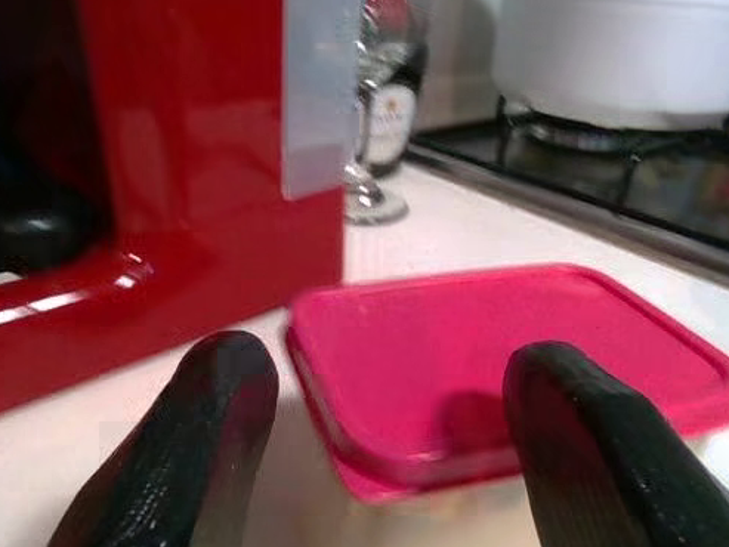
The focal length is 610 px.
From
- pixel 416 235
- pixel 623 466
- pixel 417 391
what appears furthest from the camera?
pixel 416 235

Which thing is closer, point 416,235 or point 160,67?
point 160,67

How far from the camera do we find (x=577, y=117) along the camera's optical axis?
0.447m

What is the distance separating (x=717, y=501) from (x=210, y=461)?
0.177ft

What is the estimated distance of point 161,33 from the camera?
0.188 meters

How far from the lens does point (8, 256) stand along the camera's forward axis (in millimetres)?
202

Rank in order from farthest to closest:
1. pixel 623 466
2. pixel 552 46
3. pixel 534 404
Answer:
pixel 552 46, pixel 534 404, pixel 623 466

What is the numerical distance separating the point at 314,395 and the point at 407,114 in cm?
34.4

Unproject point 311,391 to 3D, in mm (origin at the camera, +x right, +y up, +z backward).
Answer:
(-11, -25, -124)

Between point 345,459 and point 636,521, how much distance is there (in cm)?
5.7

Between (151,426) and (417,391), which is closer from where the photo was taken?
(151,426)

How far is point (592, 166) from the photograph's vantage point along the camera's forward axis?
1.496 ft

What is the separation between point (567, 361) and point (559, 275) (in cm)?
8.7

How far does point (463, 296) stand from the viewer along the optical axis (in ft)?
0.522

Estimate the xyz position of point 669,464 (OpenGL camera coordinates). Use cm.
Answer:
(3.3, -2.1, -6.5)

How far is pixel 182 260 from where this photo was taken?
0.224m

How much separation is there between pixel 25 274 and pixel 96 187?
39mm

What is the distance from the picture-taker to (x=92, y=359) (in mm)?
212

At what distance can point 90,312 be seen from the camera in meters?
0.205

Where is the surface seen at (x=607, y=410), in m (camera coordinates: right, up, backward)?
(0.030, -0.017, -0.074)

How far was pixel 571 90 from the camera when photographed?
437mm

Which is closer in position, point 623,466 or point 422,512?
point 623,466

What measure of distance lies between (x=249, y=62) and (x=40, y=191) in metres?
0.092
